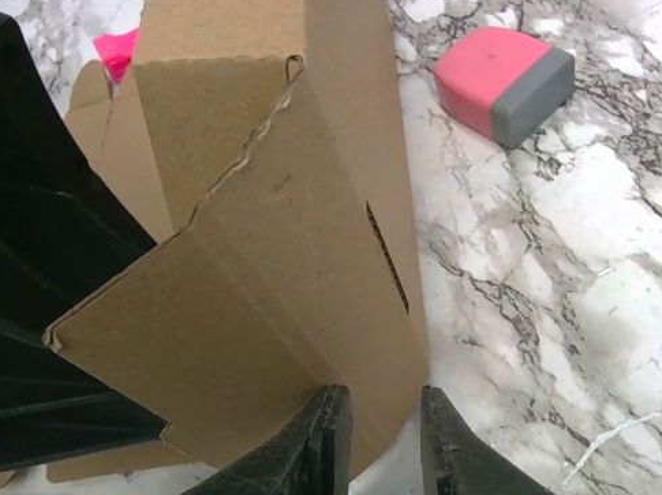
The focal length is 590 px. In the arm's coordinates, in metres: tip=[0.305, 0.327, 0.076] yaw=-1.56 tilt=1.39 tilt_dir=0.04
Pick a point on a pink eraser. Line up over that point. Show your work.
Pink eraser: at (504, 74)
Spot straight below the gripper: (424, 466)
Error right in the picture ~ 0.042 m
Error up in the picture ~ 0.155 m
Picture right, in the arm's axes = (cos(yaw), sin(yaw)) = (cos(-1.56), sin(-1.56)) = (0.011, -1.000)
Picture up, in the arm's axes = (-sin(yaw), cos(yaw)) = (1.000, 0.011)
Move = error right * picture right + error up * picture up = 0.042 * (0.011, -1.000) + 0.155 * (1.000, 0.011) = (0.155, -0.040) m
New position = tip + move = (0.305, 0.327) + (0.155, -0.040) = (0.460, 0.287) m
Distance to move = sqrt(0.155**2 + (-0.040)**2) = 0.160 m
Lined up to begin with (within 0.02 m)? 0.160 >= 0.02, so no
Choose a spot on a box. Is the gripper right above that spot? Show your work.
Box: at (266, 310)
Spot straight below the gripper: (424, 466)
Error right in the picture ~ -0.014 m
Error up in the picture ~ 0.003 m
Picture right, in the arm's axes = (cos(yaw), sin(yaw)) = (cos(-1.56), sin(-1.56)) = (0.011, -1.000)
Picture up, in the arm's axes = (-sin(yaw), cos(yaw)) = (1.000, 0.011)
Move = error right * picture right + error up * picture up = -0.014 * (0.011, -1.000) + 0.003 * (1.000, 0.011) = (0.003, 0.014) m
New position = tip + move = (0.305, 0.327) + (0.003, 0.014) = (0.308, 0.341) m
Distance to move = sqrt(0.003**2 + 0.014**2) = 0.014 m
Lined up (within 0.02 m)? 0.014 < 0.02, so yes
